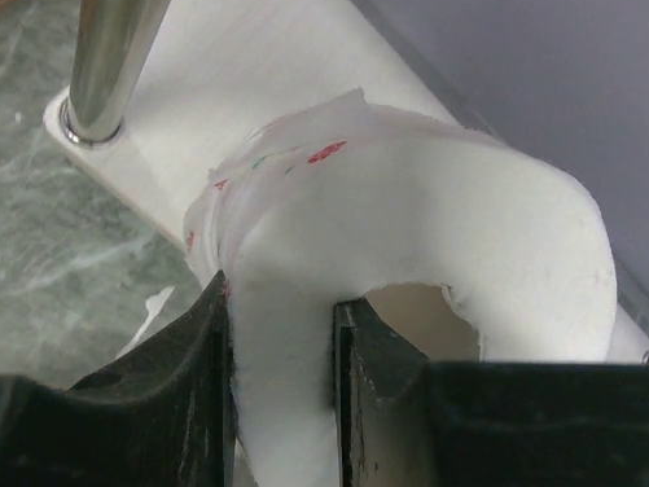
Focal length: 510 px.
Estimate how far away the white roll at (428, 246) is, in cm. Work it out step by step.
Actual span ≈ 8.2 cm
Edges: (236, 365), (555, 169)
Apparent span = √((555 - 236)² + (365 - 169)²) = 374 px
Distance = focal length · actual span / apparent span = 510 · 8.2 / 374 = 11.2 cm
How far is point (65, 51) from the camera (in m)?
0.316
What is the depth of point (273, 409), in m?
0.115
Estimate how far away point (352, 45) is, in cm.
34.0
